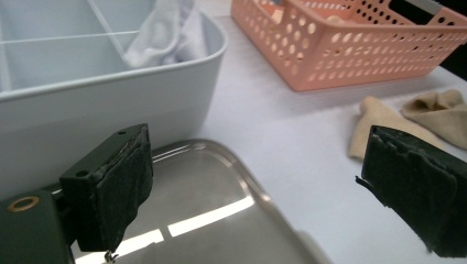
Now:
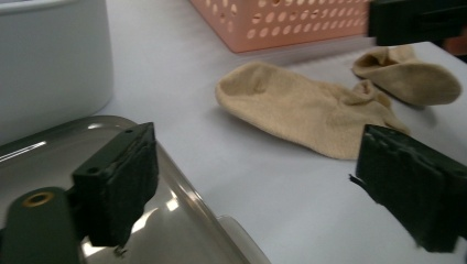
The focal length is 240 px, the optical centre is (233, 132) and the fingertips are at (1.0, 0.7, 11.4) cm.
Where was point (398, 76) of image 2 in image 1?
[448, 120]
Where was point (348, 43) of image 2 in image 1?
[397, 86]
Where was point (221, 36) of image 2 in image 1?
[284, 77]
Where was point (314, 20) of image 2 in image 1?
[366, 66]
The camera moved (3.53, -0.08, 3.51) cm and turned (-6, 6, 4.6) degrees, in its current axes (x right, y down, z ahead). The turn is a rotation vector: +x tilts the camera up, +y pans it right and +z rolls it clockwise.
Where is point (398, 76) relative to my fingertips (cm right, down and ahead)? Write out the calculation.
Match in image 1: (448, 120)
Lens distortion: small
Without the rotation = (448, 120) rotated by (6, -6, -4.6) degrees = (407, 81)
Shift in x = 407 - 398 = 9 px, too small to triangulate
Depth by eye ≈ 24.2 cm
Right of the camera ≈ 16.8 cm
Down from the camera ≈ -5.7 cm
From the fingertips = (right, down, depth) - fingertips = (16.8, -5.7, 24.2) - (1.0, 0.7, 11.4) = (15.8, -6.4, 12.8) cm
Between the fingers? no
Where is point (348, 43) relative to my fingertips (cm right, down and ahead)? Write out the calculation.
Match in image 1: (397, 86)
Lens distortion: small
Without the rotation = (397, 86) rotated by (6, -6, -4.6) degrees = (361, 51)
Shift in x = 361 - 348 = 13 px
Pixels from centre = 361 - 233 = 128 px
Depth = (focal length * move right - pixels from centre * move ahead) / shift = (240 * 3.53 - 128 * 3.51) / 13 = (847.2 - 449.28) / 13 = 397.92 / 13 = 30.6 cm
Right of the camera = (x - centre x) * depth / focal length = (348 - 233) * 30.6 / 240 = 14.7 cm
Down from the camera = (y - centre y) * depth / focal length = (43 - 132) * 30.6 / 240 = -11.3 cm
From the fingertips = (right, down, depth) - fingertips = (14.7, -11.3, 30.6) - (1.0, 0.7, 11.4) = (13.7, -12.0, 19.2) cm
Between the fingers? no
